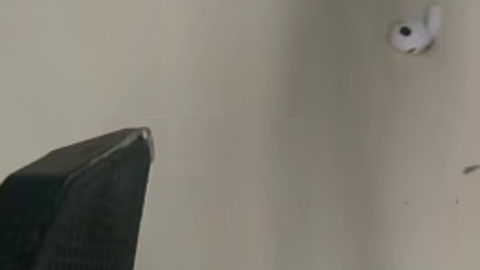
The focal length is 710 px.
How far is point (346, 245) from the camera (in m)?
0.228
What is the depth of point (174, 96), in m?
0.261
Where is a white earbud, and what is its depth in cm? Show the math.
Location: (412, 35)
Opposite edges: (393, 45), (439, 23)
Size in pixels = √((439 - 393)² + (45 - 23)²) = 51 px
Real size ≈ 2.0 cm
Depth = focal length × real size / size in pixels = 710 × 2.0 / 51 = 27.8 cm
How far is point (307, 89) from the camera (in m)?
0.261
